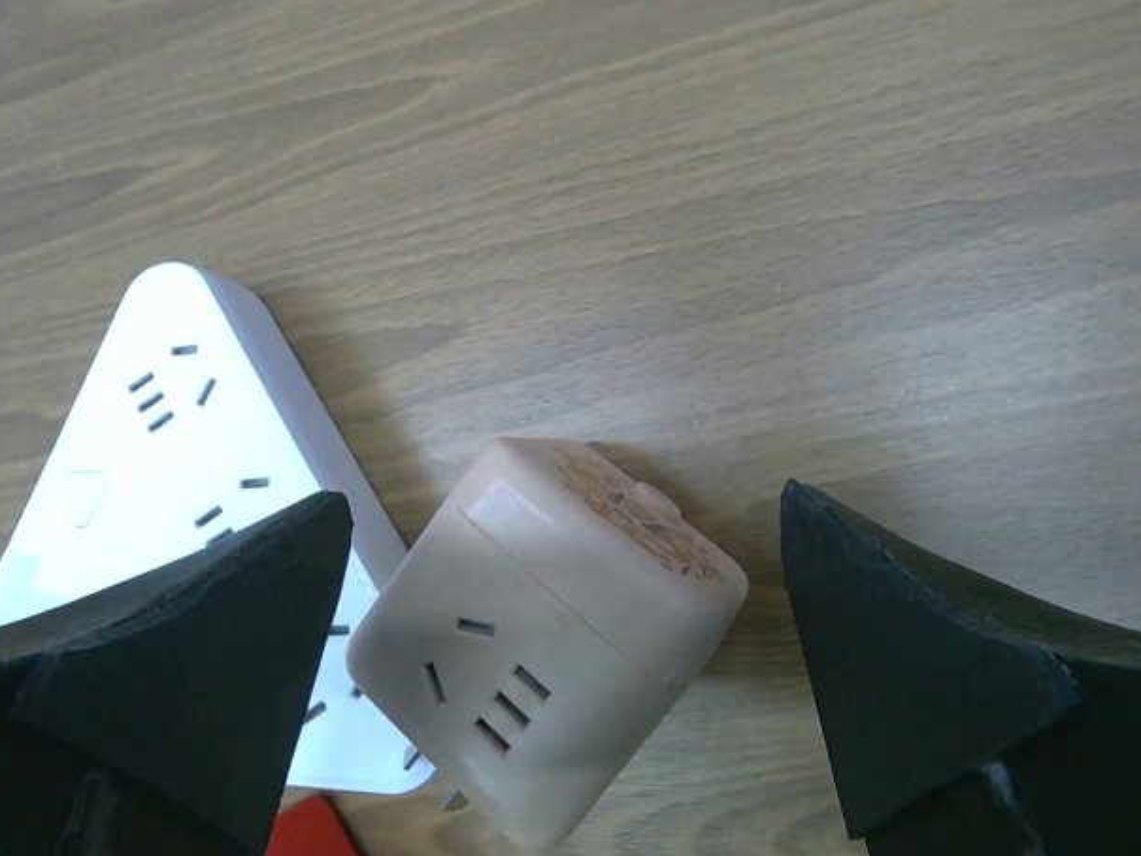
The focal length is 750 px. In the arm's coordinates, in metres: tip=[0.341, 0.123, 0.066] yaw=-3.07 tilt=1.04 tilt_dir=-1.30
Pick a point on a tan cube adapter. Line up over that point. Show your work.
Tan cube adapter: at (557, 604)
Going straight down, the gripper lands at: (562, 506)
Gap right in the image ≈ 0.005 m
Gap up in the image ≈ -0.016 m
Image right, in the arm's axes = (cos(yaw), sin(yaw)) = (cos(-3.07), sin(-3.07)) = (-0.997, -0.072)
Image up, in the arm's axes = (-sin(yaw), cos(yaw)) = (0.072, -0.997)
Move = gap right * image right + gap up * image up = 0.005 * (-0.997, -0.072) + (-0.016) * (0.072, -0.997) = (-0.006, 0.016) m
New position = tip + move = (0.341, 0.123) + (-0.006, 0.016) = (0.335, 0.139) m
Distance to move = sqrt((-0.006)^2 + 0.016^2) = 0.017 m
Lined up to begin with (within 0.02 m)? 0.017 < 0.02, so yes
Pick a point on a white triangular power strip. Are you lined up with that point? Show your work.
White triangular power strip: at (197, 432)
Going straight down, the gripper lands at: (562, 506)
Gap right in the image ≈ -0.102 m
Gap up in the image ≈ 0.020 m
Image right, in the arm's axes = (cos(yaw), sin(yaw)) = (cos(-3.07), sin(-3.07)) = (-0.997, -0.072)
Image up, in the arm's axes = (-sin(yaw), cos(yaw)) = (0.072, -0.997)
Move = gap right * image right + gap up * image up = -0.102 * (-0.997, -0.072) + 0.020 * (0.072, -0.997) = (0.103, -0.013) m
New position = tip + move = (0.341, 0.123) + (0.103, -0.013) = (0.444, 0.110) m
Distance to move = sqrt(0.103^2 + (-0.013)^2) = 0.104 m
Lined up (within 0.02 m)? 0.104 >= 0.02, so no
